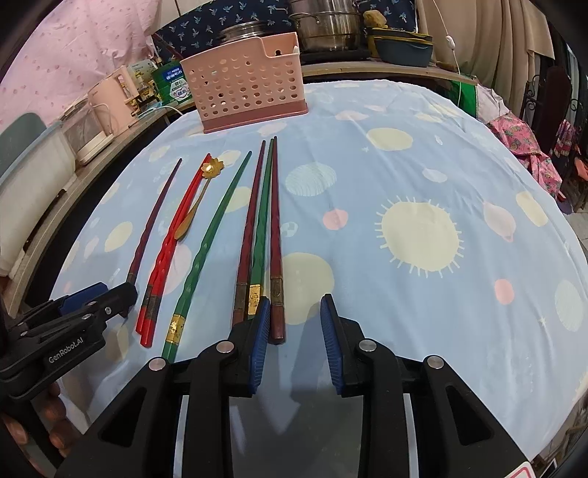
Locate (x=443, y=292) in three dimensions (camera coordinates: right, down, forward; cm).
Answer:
(8.8, 2.7, 11.4)

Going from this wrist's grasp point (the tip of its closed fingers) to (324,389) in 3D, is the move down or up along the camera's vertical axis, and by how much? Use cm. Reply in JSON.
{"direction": "down", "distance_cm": 3.4}

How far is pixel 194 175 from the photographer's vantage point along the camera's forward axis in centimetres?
24.8

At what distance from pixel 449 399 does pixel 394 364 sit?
2.5cm

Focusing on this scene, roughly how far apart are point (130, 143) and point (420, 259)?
696 mm

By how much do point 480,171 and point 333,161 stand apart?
0.162 metres

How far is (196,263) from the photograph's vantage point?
156 millimetres

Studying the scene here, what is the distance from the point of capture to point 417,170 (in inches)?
7.17

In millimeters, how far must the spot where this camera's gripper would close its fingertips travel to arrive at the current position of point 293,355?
28

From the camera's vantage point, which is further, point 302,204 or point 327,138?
point 327,138

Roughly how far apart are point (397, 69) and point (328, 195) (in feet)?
2.156

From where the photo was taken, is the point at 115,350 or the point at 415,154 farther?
the point at 415,154

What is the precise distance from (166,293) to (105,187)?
596mm

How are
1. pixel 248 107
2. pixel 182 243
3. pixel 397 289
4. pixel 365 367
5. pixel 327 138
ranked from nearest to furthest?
pixel 365 367 → pixel 397 289 → pixel 182 243 → pixel 327 138 → pixel 248 107

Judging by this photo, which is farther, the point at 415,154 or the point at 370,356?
the point at 415,154

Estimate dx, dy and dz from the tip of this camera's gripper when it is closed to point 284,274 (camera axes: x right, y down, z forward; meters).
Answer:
(-0.008, -0.019, 0.014)

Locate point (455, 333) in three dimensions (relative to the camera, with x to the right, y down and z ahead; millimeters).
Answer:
(89, 48, 98)

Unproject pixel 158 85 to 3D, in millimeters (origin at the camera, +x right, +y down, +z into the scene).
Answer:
(-507, -598, 569)

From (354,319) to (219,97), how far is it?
1.193 ft

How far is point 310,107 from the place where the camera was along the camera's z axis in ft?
1.072

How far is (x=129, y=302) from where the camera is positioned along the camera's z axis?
136mm

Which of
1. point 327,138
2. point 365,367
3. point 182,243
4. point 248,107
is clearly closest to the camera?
point 365,367

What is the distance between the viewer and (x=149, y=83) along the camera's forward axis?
2.494 feet

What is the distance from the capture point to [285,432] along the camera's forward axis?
8.4cm

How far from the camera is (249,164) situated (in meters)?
0.236

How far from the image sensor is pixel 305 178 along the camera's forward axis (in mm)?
200

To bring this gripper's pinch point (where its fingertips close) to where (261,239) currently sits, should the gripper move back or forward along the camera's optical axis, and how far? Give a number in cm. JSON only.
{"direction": "forward", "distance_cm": 3.3}
